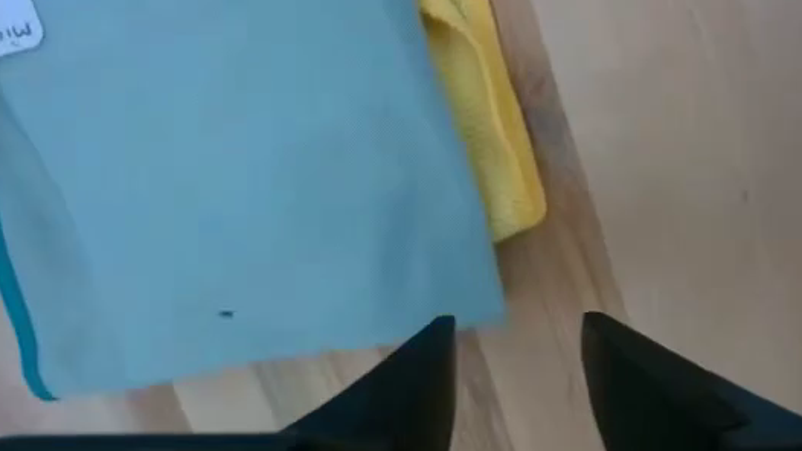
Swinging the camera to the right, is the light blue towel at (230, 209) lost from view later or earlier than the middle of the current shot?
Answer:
earlier
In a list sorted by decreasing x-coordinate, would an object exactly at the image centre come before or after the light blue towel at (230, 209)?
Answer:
before
